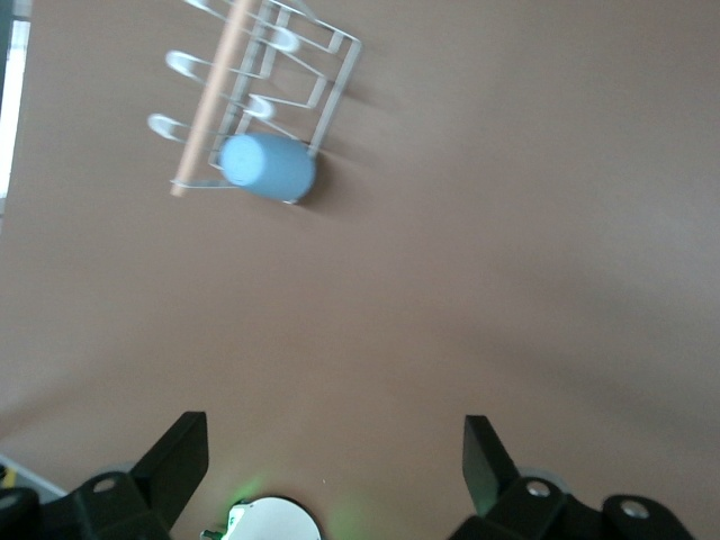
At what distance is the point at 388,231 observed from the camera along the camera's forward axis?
1.940 feet

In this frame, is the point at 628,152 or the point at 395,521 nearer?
the point at 628,152

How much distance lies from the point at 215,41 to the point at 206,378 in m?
0.504

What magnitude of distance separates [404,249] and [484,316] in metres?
0.141

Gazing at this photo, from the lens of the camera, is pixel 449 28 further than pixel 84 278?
No

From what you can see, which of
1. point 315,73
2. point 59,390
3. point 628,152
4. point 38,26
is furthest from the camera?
point 59,390

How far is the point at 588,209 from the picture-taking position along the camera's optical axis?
1.748 feet

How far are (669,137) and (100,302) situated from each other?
846mm

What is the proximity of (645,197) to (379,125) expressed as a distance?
13.19 inches

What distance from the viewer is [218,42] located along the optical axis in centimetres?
58.7

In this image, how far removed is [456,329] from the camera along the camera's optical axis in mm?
599

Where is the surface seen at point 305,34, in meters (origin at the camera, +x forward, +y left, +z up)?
(0.562, 0.075, 0.312)

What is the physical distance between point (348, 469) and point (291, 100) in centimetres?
55.5

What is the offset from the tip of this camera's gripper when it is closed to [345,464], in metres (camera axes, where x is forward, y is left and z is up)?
(0.520, 0.017, -0.236)

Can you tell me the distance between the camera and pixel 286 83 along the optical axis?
1.903ft

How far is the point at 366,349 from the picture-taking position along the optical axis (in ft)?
2.080

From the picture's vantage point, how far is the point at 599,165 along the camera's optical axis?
1.707 ft

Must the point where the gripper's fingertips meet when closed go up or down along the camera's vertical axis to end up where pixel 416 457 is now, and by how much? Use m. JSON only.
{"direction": "down", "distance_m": 0.213}

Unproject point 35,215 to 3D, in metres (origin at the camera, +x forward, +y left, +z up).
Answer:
(0.710, 0.539, 0.098)

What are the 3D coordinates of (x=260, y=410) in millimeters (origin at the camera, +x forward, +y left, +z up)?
(697, 165, -217)

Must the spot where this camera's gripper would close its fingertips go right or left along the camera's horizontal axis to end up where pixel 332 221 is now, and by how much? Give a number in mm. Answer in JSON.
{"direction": "left", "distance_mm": 33}

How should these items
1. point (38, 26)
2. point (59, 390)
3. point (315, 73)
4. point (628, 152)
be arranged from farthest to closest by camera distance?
point (59, 390) → point (38, 26) → point (315, 73) → point (628, 152)

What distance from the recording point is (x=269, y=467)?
0.718 m

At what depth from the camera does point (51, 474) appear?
0.831 m

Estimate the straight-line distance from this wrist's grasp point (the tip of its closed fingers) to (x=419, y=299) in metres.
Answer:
0.447

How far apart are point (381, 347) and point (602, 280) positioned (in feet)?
0.992

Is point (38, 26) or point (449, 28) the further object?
point (38, 26)
